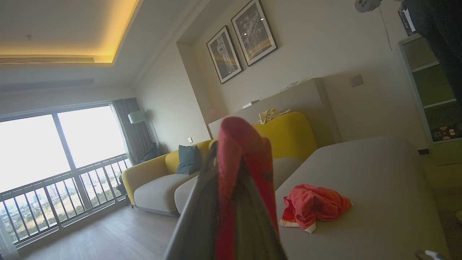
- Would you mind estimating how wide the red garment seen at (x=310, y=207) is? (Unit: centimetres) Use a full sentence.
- The red garment seen at (x=310, y=207) has a width of 12.8 centimetres.
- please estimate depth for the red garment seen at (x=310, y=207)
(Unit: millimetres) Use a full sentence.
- The red garment seen at (x=310, y=207) has a depth from the camera of 510 millimetres.
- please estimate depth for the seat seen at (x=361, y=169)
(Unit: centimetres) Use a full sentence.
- Measured from the camera, the seat seen at (x=361, y=169) is 70.9 centimetres away.
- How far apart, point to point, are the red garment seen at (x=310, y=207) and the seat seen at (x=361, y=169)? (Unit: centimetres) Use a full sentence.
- The 3D distance between the red garment seen at (x=310, y=207) and the seat seen at (x=361, y=169) comes to 36.6 centimetres.
